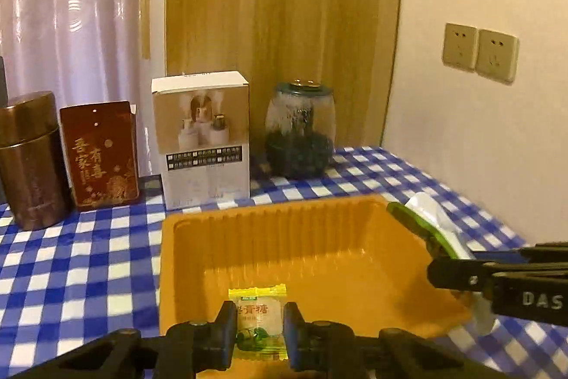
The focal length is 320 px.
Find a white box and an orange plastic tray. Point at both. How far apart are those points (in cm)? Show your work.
White box: pixel (200, 113), depth ≈ 41.2 cm
Orange plastic tray: pixel (345, 259), depth ≈ 39.3 cm
Gap across the image ≈ 27.0 cm
Depth gap = 41.2 - 39.3 = 1.9 cm
Distance = sqrt(gap across the image^2 + depth gap^2) = sqrt(27.0^2 + 1.9^2) = 27.1 cm
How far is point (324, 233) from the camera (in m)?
0.39
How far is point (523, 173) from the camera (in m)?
0.42
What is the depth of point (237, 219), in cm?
35.9
